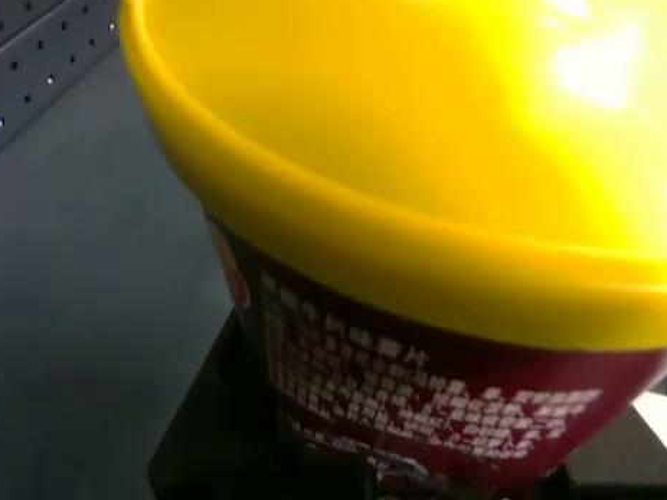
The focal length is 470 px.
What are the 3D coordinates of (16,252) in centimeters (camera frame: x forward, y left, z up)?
(25.6, 16.8, -0.2)

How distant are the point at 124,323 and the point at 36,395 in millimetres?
47

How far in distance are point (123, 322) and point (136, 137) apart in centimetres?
14.2

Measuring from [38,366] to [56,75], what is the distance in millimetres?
215

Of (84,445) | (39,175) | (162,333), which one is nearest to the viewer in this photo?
(84,445)

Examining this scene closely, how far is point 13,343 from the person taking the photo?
227 millimetres

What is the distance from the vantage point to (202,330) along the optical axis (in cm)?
24.2

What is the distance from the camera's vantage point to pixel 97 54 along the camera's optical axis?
14.49 inches

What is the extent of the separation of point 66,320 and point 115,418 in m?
0.058

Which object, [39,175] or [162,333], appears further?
[39,175]

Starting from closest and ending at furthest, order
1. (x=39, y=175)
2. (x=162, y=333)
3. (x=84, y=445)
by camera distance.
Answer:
1. (x=84, y=445)
2. (x=162, y=333)
3. (x=39, y=175)

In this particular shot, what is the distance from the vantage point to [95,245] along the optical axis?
0.265 meters

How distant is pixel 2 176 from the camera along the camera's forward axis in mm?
289

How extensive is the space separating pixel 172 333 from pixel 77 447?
0.062m

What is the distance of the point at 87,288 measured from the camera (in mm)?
249

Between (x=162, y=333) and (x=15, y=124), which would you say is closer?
(x=162, y=333)

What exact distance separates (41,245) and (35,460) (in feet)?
0.375

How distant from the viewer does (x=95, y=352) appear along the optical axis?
22.9 centimetres

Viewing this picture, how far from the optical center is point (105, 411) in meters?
0.213

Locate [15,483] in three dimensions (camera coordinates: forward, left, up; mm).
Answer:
(193, 128, -94)

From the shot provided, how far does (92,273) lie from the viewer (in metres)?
0.254

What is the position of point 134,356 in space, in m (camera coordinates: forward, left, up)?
(0.230, 0.095, -0.052)

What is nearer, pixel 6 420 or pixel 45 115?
pixel 6 420
